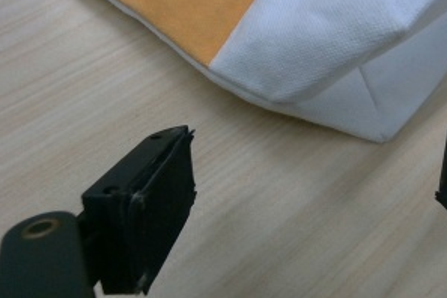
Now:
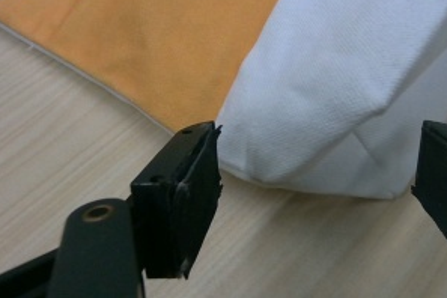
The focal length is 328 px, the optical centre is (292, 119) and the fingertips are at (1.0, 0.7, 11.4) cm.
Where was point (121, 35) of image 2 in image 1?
out of view
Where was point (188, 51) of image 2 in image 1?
out of view
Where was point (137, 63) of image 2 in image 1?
out of view
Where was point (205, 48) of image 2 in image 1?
out of view
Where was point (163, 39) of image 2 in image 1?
out of view
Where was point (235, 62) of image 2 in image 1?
out of view
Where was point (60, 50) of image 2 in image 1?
out of view
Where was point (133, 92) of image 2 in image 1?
[140, 3]
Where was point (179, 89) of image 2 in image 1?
[193, 5]
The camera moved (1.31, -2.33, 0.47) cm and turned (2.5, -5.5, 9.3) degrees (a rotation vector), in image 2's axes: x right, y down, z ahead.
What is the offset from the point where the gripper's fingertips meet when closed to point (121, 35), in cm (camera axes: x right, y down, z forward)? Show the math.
Match in image 1: out of view, so can't triangulate
Depth ≈ 19.4 cm
Right of the camera = (x - centre x) * depth / focal length = (121 - 292) * 19.4 / 328 = -10.1 cm
Down from the camera = (y - centre y) * depth / focal length = (35 - 119) * 19.4 / 328 = -5.0 cm
Offset = (right, down, depth) - fingertips = (-10.1, -5.0, 19.4) - (1.0, 0.7, 11.4) = (-11.1, -5.7, 8.0) cm
Between the fingers? no
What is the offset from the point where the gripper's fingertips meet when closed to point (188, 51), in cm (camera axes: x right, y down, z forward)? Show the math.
Match in image 1: out of view, so can't triangulate
Depth ≈ 17.7 cm
Right of the camera = (x - centre x) * depth / focal length = (188 - 292) * 17.7 / 328 = -5.6 cm
Down from the camera = (y - centre y) * depth / focal length = (51 - 119) * 17.7 / 328 = -3.7 cm
Offset = (right, down, depth) - fingertips = (-5.6, -3.7, 17.7) - (1.0, 0.7, 11.4) = (-6.6, -4.4, 6.3) cm
Between the fingers? no
